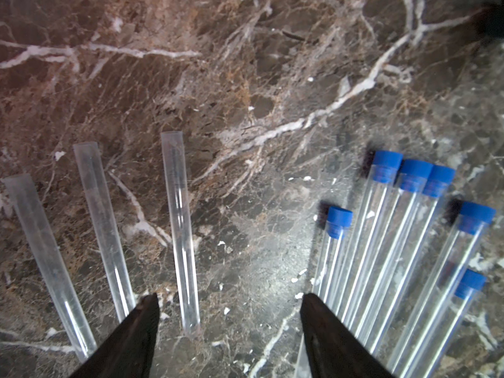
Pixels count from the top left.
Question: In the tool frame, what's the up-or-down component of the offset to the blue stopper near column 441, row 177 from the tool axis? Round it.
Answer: Up: 0.03 metres.

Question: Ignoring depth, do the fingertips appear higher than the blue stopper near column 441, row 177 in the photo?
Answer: No.

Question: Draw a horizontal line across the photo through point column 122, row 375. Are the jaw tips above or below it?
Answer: Above.

